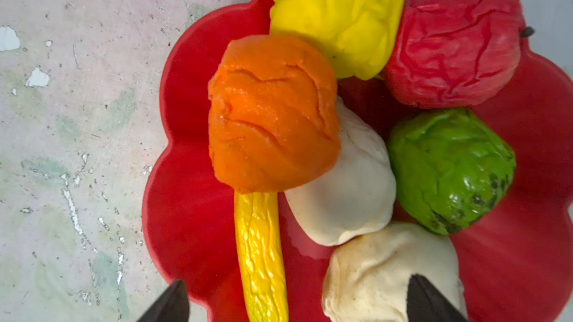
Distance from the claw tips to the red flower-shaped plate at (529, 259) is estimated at 17.0 cm.
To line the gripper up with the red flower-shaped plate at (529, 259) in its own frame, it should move 14.4 cm right and 6.4 cm down.
